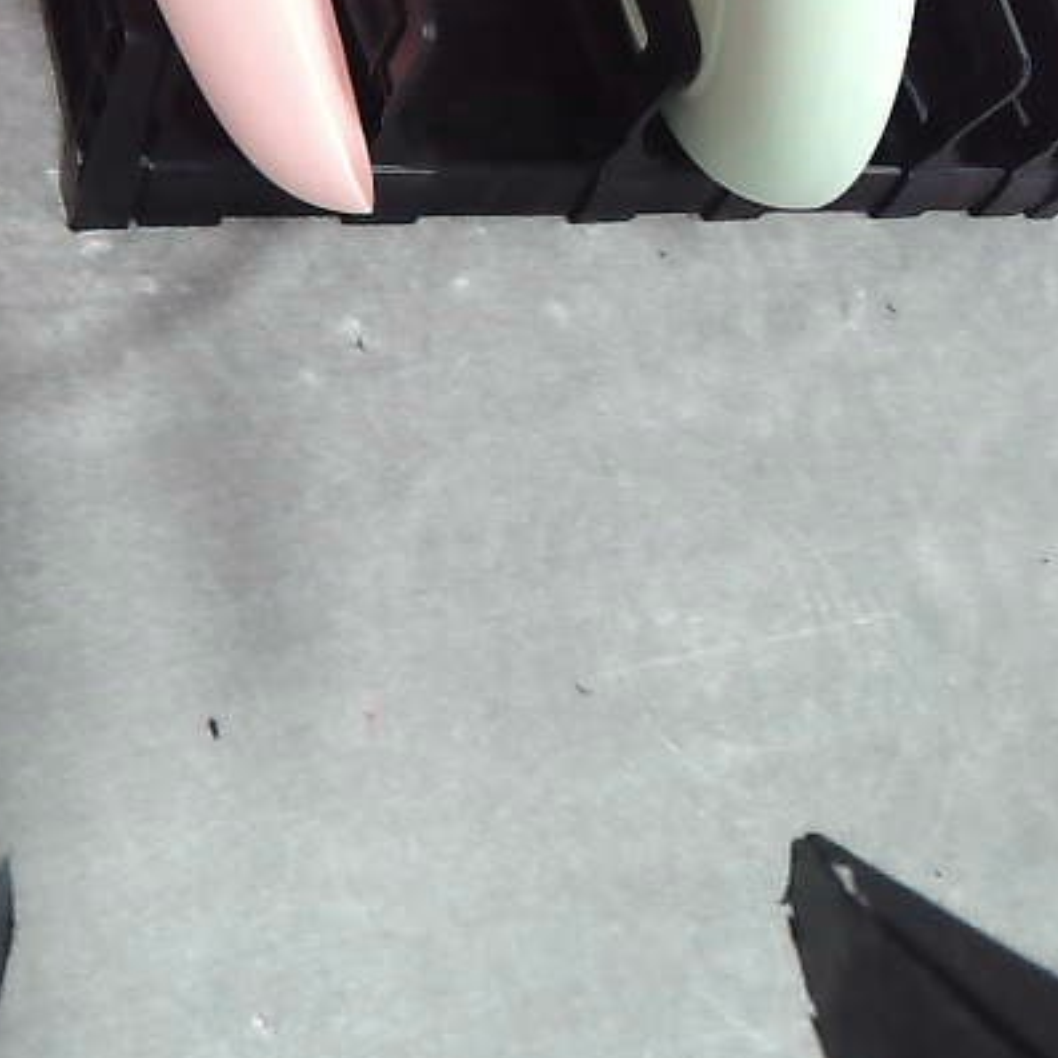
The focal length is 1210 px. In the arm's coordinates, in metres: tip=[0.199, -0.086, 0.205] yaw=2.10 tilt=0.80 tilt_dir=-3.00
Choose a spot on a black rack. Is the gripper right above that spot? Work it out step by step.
Black rack: pixel (510, 94)
Spot straight below the gripper: (122, 979)
Gap right in the picture ≈ 0.098 m
Gap up in the picture ≈ 0.274 m
Picture right, in the arm's axes = (cos(yaw), sin(yaw)) = (cos(2.10), sin(2.10)) = (-0.505, 0.863)
Picture up, in the arm's axes = (-sin(yaw), cos(yaw)) = (-0.863, -0.505)
Move = gap right * picture right + gap up * picture up = 0.098 * (-0.505, 0.863) + 0.274 * (-0.863, -0.505) = (-0.286, -0.054) m
Goal = tip + move = (0.199, -0.086) + (-0.286, -0.054) = (-0.087, -0.140) m
Length of the move = sqrt((-0.286)^2 + (-0.054)^2) = 0.291 m
Lined up (within 0.02 m)? 0.291 >= 0.02, so no
